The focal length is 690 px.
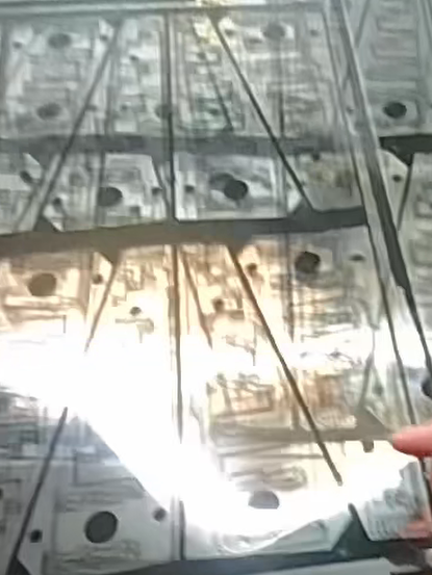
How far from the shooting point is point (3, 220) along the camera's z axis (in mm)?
358

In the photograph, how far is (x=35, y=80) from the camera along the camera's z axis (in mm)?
406

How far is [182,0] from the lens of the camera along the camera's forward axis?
0.439 m

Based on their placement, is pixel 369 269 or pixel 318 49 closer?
pixel 369 269

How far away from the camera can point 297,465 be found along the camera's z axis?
0.274m

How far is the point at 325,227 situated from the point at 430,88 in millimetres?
122

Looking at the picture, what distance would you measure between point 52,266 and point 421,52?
0.251 metres

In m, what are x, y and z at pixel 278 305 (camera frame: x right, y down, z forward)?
(0.030, 0.009, 0.328)

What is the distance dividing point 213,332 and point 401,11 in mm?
250

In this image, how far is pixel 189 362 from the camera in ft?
1.036

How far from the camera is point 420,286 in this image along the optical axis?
1.088 feet

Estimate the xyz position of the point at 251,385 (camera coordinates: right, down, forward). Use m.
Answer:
(0.016, 0.044, 0.305)

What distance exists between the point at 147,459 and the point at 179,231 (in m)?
0.119

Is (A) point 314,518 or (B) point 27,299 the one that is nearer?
(A) point 314,518

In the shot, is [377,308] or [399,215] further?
[399,215]

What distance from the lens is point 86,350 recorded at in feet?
1.051

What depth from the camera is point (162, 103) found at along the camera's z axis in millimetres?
396

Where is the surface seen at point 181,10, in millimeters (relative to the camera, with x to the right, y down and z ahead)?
(-21, -171, 433)

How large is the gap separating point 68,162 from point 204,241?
0.294 feet

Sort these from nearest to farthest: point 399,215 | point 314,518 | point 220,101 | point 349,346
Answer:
point 314,518 → point 349,346 → point 399,215 → point 220,101

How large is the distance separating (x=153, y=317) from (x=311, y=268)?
80mm

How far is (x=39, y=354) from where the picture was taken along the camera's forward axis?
32.0 centimetres

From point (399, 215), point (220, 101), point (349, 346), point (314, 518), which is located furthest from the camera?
point (220, 101)
